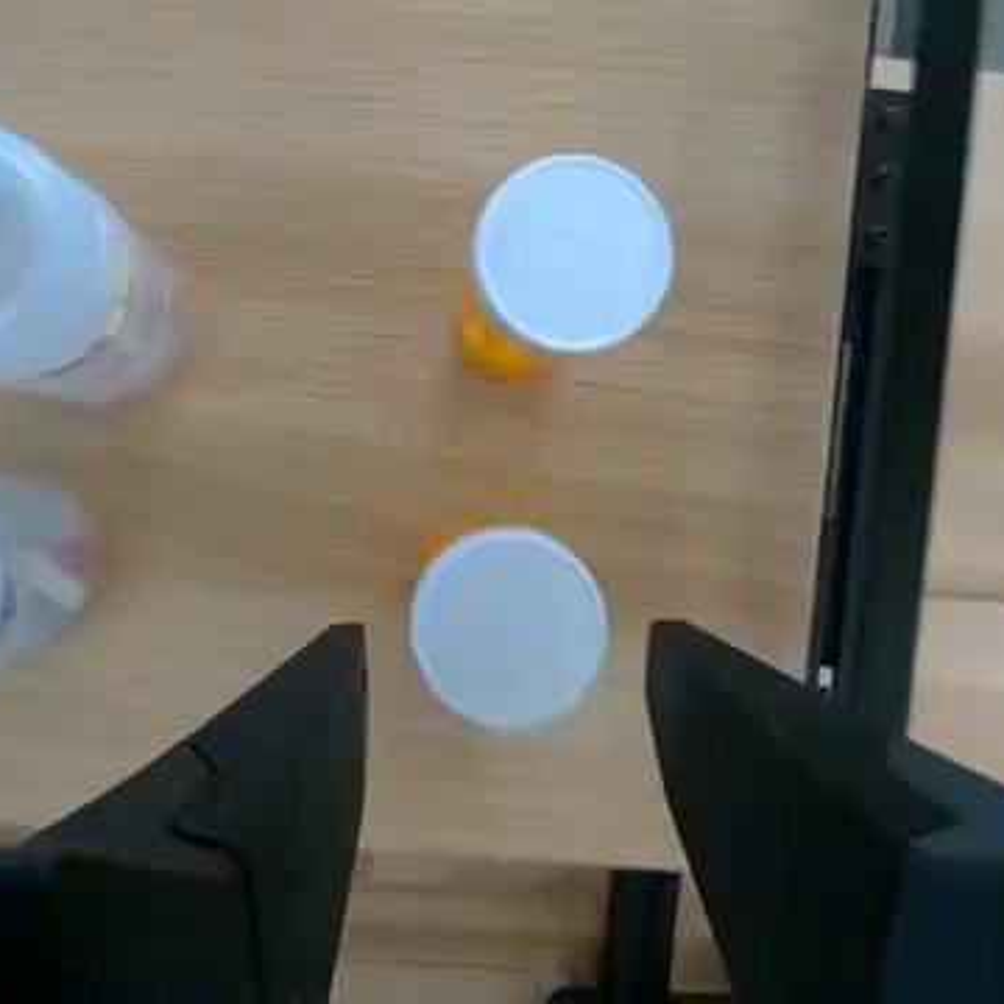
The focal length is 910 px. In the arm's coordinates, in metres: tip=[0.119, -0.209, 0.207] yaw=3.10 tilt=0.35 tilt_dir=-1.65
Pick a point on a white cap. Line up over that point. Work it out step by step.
White cap: at (508, 603)
Where the gripper would land: (515, 644)
Gap right in the picture ≈ -0.001 m
Gap up in the picture ≈ 0.006 m
Picture right, in the arm's axes = (cos(yaw), sin(yaw)) = (cos(3.10), sin(3.10)) = (-0.999, 0.042)
Picture up, in the arm's axes = (-sin(yaw), cos(yaw)) = (-0.042, -0.999)
Move = gap right × picture right + gap up × picture up = -0.001 × (-0.999, 0.042) + 0.006 × (-0.042, -0.999) = (0.001, -0.006) m
Goal = tip + move = (0.119, -0.209) + (0.001, -0.006) = (0.120, -0.215) m
Length of the move = √(0.001² + (-0.006)²) = 0.006 m
Already lined up (within 0.02 m)? 0.006 < 0.02, so yes
